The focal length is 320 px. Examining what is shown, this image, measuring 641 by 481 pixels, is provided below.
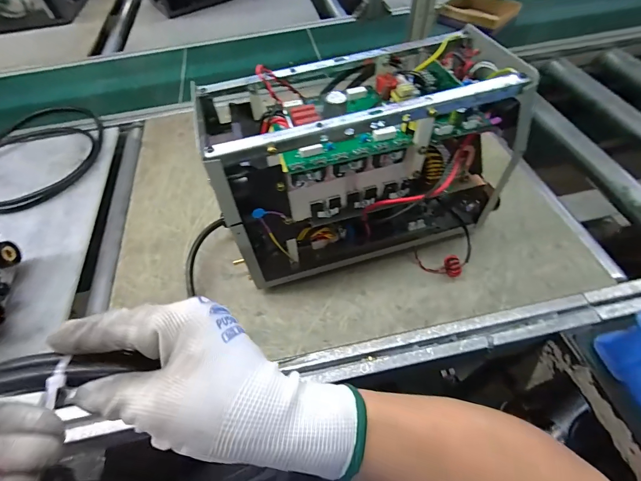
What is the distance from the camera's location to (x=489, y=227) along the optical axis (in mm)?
505

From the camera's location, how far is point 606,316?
408 mm

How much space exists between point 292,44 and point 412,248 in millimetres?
786

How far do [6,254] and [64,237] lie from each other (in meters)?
0.082

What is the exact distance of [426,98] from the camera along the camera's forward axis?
1.020 ft

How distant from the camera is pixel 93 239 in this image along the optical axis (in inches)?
22.15

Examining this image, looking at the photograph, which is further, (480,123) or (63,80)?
(63,80)

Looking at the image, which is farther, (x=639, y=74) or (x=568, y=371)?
(x=639, y=74)

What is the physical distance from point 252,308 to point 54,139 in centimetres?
65.1

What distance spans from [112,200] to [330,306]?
485 mm

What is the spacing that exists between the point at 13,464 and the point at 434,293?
0.424 meters

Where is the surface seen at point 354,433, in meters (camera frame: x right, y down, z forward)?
(0.018, 0.102, 0.171)

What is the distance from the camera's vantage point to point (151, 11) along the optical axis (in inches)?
47.66

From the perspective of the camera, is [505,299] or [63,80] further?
[63,80]

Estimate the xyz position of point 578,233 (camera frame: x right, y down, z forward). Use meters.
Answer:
(0.394, -0.011, 0.495)

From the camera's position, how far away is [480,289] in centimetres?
44.3

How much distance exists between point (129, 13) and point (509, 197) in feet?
4.835

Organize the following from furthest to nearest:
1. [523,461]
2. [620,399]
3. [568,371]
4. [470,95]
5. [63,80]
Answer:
1. [63,80]
2. [568,371]
3. [620,399]
4. [470,95]
5. [523,461]

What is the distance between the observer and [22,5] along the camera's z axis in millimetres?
1166

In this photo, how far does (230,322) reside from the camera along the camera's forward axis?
186 millimetres

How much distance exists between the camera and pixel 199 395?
0.499ft

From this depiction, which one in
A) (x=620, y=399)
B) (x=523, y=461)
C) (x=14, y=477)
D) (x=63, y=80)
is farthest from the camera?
(x=63, y=80)

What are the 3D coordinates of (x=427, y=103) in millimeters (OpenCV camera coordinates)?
(102, -130, 308)
